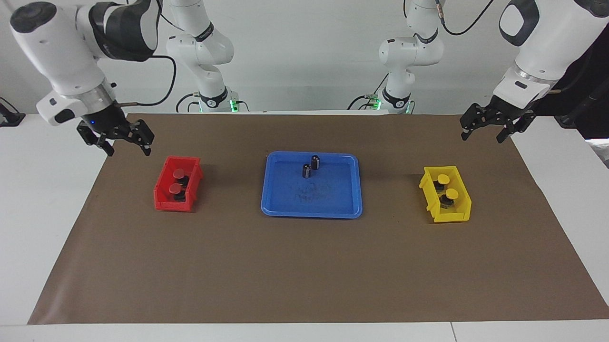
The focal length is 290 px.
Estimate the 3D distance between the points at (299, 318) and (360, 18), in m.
1.46
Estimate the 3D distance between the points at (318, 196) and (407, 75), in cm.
64.5
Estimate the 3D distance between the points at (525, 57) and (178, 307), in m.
1.00
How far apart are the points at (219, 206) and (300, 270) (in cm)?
34.6
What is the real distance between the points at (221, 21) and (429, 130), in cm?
118.4
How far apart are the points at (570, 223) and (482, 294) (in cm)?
44.8
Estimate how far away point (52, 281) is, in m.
0.83
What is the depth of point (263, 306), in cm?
80.6
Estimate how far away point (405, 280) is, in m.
0.85
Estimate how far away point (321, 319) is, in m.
0.79
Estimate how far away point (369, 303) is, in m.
0.81
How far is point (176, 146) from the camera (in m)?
1.13
